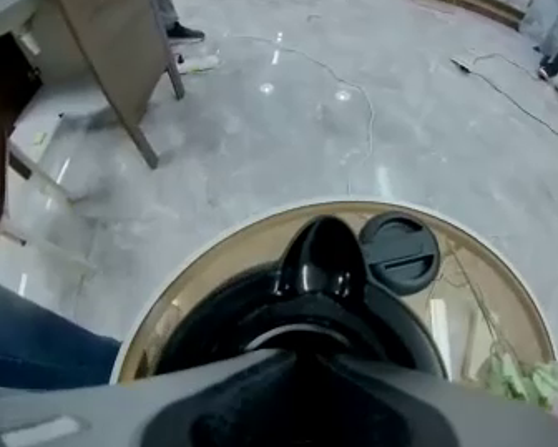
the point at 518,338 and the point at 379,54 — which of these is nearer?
the point at 518,338

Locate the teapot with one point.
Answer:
(311, 275)

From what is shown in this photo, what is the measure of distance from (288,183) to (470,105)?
117.3cm

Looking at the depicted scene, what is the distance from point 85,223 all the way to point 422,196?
130.7cm

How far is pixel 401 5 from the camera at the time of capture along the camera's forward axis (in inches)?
65.42

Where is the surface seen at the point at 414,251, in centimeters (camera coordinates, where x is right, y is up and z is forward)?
(13.4, -2.8, 22.4)

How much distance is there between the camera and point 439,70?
120.9 cm

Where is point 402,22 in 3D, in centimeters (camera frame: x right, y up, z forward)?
(92.8, 159.2, 148.9)

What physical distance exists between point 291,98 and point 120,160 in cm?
80.1

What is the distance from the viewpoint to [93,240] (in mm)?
834

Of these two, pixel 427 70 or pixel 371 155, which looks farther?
pixel 427 70

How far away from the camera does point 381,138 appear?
38.08 inches

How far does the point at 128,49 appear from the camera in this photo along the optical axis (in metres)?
0.658

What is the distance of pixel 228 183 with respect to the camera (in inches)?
35.30

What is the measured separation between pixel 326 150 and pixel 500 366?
34.65 inches

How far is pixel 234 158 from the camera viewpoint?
0.943 m

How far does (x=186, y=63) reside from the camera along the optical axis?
4.012 feet

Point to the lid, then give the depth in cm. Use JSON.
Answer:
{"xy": [399, 250], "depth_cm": 22.6}

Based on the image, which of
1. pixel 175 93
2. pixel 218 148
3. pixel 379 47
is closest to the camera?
pixel 218 148
